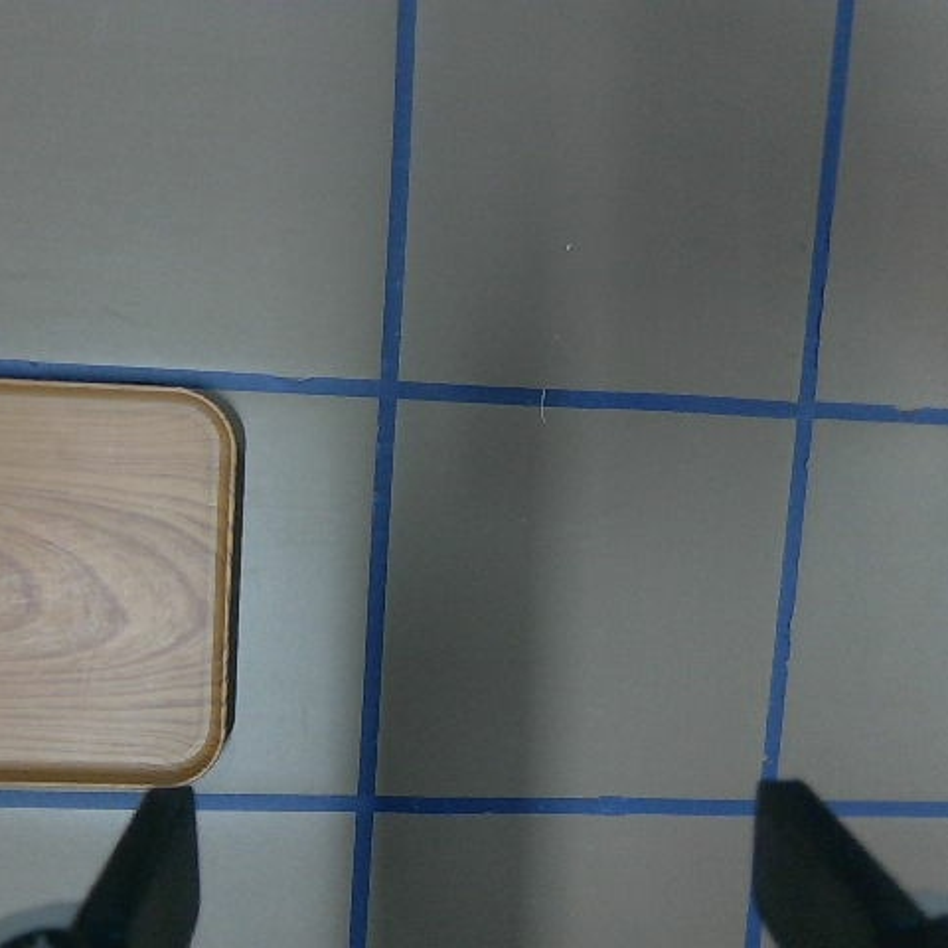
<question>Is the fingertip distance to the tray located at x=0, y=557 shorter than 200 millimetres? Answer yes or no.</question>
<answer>no</answer>
